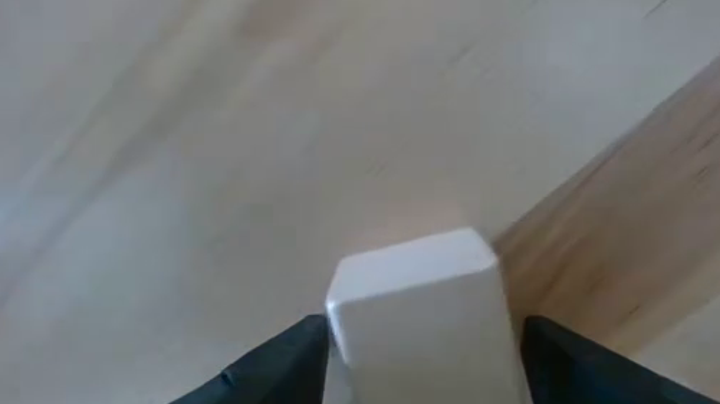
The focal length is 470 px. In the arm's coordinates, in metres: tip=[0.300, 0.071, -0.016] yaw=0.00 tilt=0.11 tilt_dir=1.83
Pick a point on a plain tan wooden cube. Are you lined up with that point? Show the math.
Plain tan wooden cube: pixel (423, 341)
Going straight down, the gripper lands at: (434, 339)
Offset right in the image ≈ -0.003 m
Offset up in the image ≈ 0.008 m
Image right, in the arm's axes = (cos(yaw), sin(yaw)) = (cos(0.00), sin(0.00)) = (1.000, 0.000)
Image up, in the arm's axes = (-sin(yaw), cos(yaw)) = (0.000, 1.000)
Move = offset right × image right + offset up × image up = -0.003 × (1.000, 0.000) + 0.008 × (0.000, 1.000) = (-0.003, 0.008) m
New position = tip + move = (0.300, 0.071) + (-0.003, 0.008) = (0.297, 0.079) m
Length of the move = √((-0.003)² + 0.008²) = 0.009 m
Lined up (within 0.02 m)? 0.009 < 0.02, so yes
